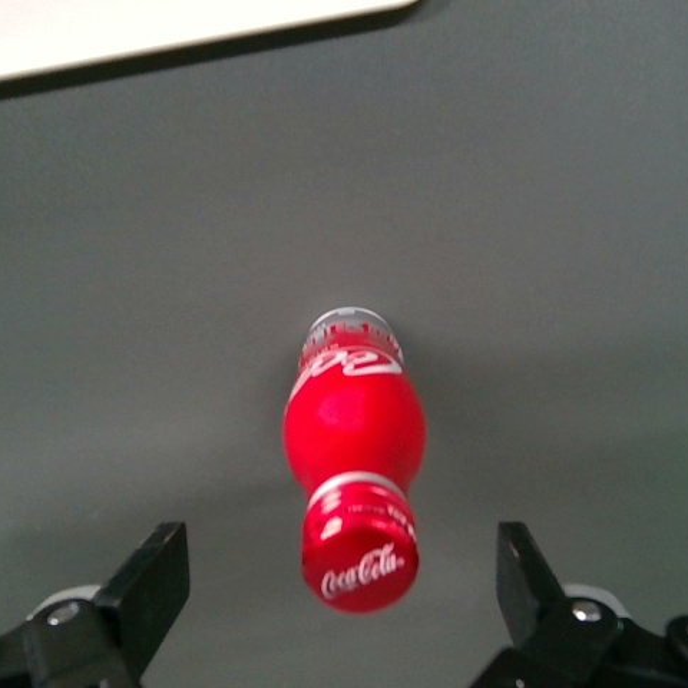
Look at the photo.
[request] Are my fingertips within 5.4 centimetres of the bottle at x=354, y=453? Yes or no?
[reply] Yes.
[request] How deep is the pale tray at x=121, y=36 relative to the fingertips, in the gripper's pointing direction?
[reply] About 125 millimetres.
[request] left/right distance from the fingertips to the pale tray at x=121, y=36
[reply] 108 millimetres to the left.
